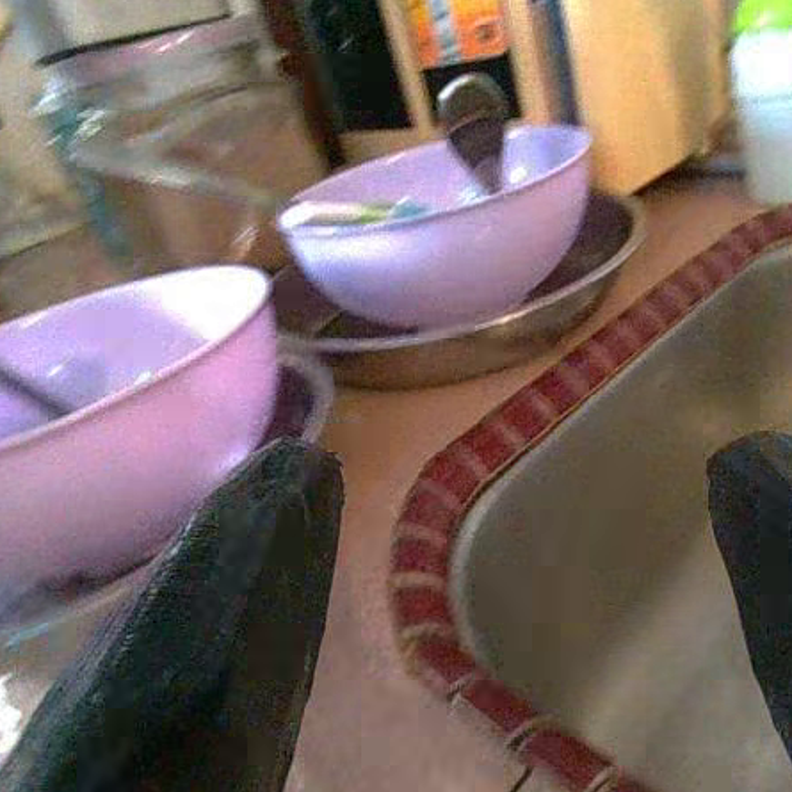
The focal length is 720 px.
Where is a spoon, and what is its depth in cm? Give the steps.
Position in the image: (472, 102)
Edges: (449, 143), (504, 125)
Size in pixels = √((504 - 449)² + (143 - 125)²) = 58 px
True size ≈ 2.7 cm
Distance from the camera = focal length · true size / size in pixels = 720 · 2.7 / 58 = 33.5 cm
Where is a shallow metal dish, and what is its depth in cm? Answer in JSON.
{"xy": [365, 353], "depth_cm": 27.5}
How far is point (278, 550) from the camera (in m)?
0.073
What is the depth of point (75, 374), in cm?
27.4
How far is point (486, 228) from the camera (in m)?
0.276
